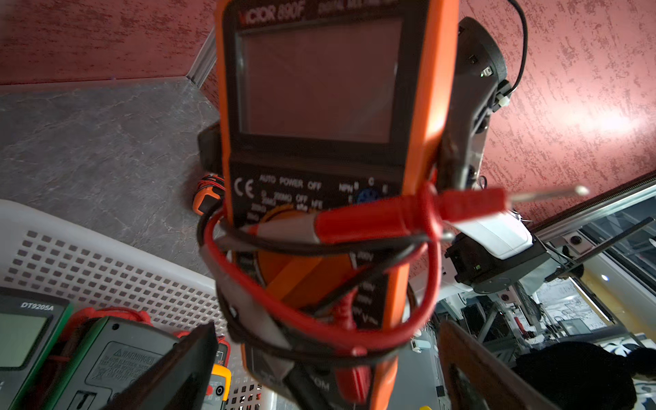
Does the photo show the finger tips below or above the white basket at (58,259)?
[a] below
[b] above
[a] below
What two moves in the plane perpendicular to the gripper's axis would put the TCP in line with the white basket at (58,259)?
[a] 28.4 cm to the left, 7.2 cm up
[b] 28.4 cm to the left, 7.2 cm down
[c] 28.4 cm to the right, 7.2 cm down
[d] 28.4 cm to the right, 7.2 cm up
[b] 28.4 cm to the left, 7.2 cm down
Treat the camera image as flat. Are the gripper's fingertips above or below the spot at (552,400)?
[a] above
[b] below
[a] above
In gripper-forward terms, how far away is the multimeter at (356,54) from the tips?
1.7 cm
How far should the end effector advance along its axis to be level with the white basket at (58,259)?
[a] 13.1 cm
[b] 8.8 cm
[a] 13.1 cm
